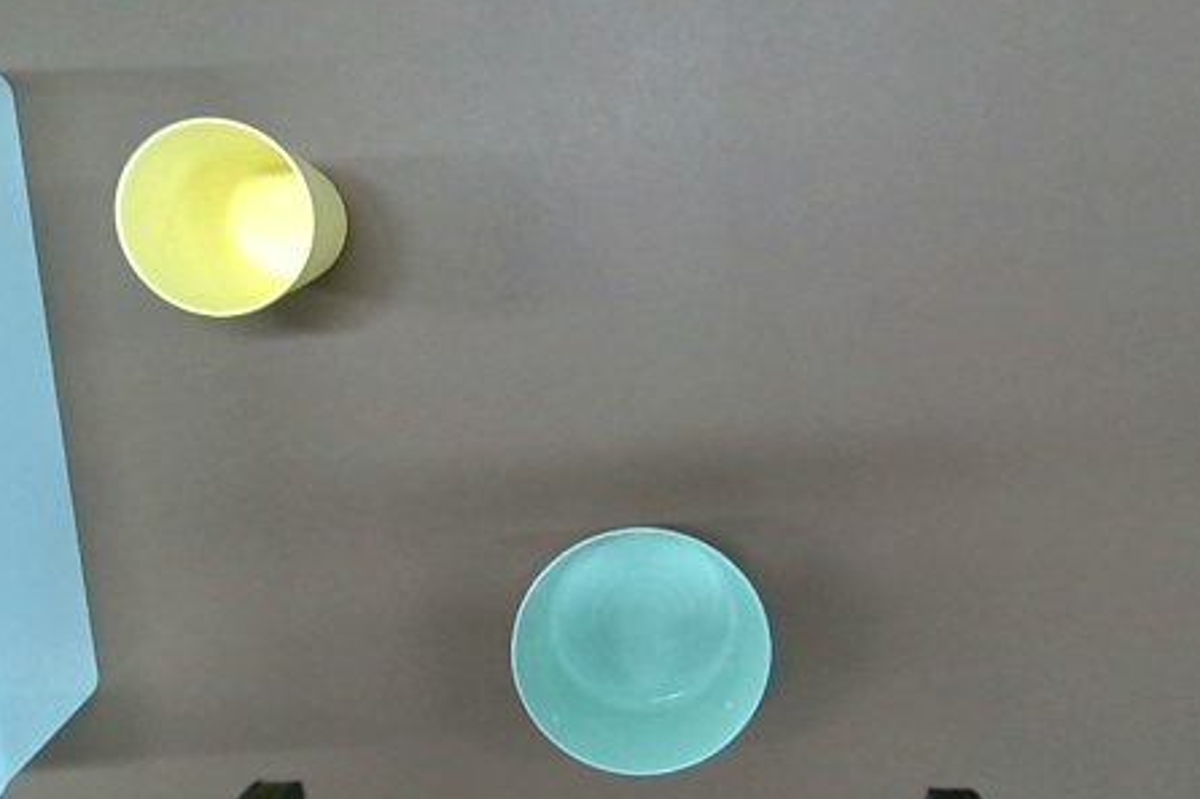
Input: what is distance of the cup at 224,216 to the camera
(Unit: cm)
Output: Somewhere near 47.1 centimetres.
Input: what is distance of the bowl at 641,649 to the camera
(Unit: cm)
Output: Somewhere near 52.1 centimetres.
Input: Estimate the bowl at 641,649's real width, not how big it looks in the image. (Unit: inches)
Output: I'd say 4.8 inches.
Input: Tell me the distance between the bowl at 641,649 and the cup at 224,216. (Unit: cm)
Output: Approximately 28.4 centimetres.
